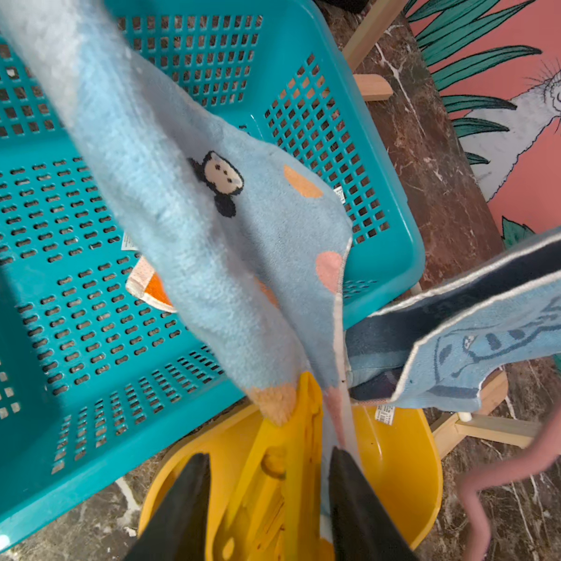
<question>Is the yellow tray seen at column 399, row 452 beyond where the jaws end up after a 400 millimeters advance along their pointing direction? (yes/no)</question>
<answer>No</answer>
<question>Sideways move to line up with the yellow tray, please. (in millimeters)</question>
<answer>Right by 131 millimeters</answer>
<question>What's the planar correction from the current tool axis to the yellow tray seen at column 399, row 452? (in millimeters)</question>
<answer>Right by 131 millimeters, down by 187 millimeters</answer>
